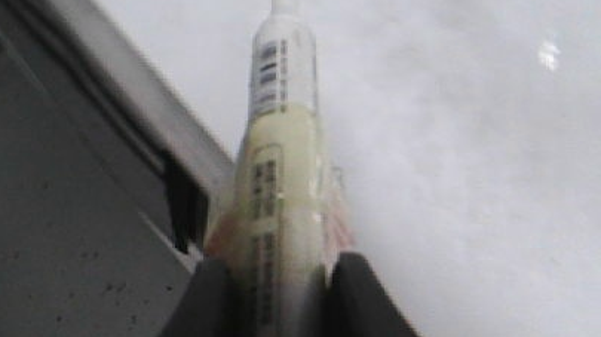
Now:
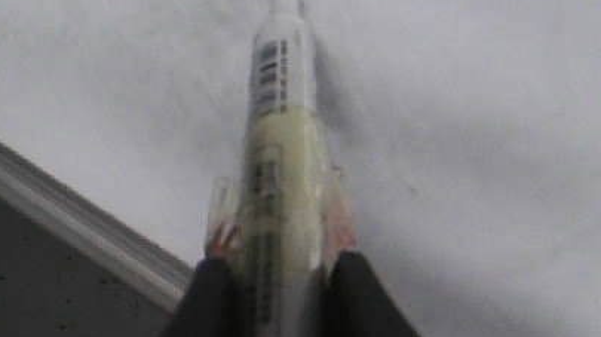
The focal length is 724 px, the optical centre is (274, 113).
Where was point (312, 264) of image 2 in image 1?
moved
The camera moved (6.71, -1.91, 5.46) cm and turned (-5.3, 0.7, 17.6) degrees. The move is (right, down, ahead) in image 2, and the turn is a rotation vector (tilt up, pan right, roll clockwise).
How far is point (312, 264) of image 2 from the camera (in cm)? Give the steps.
In image 1: it moved, so can't triangulate
Estimated depth ≈ 11.4 cm
